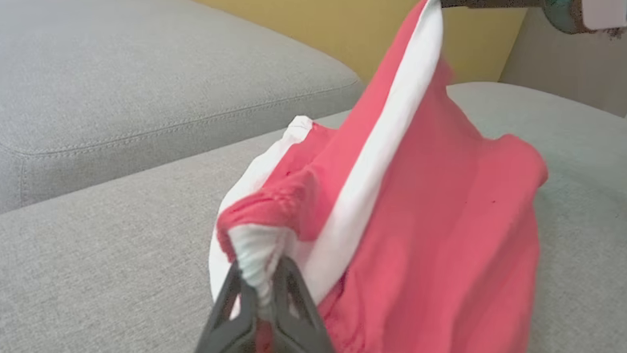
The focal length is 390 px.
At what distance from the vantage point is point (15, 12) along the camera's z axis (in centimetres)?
71.4

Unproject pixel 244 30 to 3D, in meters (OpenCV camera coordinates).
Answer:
(-0.127, -0.262, 0.742)

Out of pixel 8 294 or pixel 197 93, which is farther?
pixel 197 93

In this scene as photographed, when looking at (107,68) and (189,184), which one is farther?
(107,68)

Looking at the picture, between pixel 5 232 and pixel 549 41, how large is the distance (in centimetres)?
90.2

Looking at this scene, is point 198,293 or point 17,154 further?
point 17,154

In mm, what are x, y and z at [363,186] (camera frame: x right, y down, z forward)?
(18, 4, 145)

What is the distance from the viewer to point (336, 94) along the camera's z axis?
62.0cm

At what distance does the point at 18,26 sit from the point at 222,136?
46.1 cm

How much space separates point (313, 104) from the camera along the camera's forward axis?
587 mm

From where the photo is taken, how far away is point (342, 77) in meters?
0.65

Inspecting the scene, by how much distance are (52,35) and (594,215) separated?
0.71m

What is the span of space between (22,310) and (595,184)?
39.6cm

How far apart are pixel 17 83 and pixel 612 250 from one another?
0.61 metres

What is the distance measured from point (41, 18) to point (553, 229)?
81.9 cm

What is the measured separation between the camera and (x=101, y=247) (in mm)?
206

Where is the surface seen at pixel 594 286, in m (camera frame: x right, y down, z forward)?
(0.152, 0.060, 0.222)

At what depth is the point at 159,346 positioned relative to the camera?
153mm

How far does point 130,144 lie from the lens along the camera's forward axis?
423mm

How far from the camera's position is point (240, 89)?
53.0 cm

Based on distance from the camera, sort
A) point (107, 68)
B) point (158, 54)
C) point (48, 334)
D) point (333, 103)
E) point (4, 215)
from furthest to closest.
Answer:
point (333, 103), point (158, 54), point (107, 68), point (4, 215), point (48, 334)

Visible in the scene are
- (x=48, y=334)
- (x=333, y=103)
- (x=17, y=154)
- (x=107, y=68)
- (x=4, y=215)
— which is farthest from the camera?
(x=333, y=103)

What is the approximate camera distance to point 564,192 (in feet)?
1.01
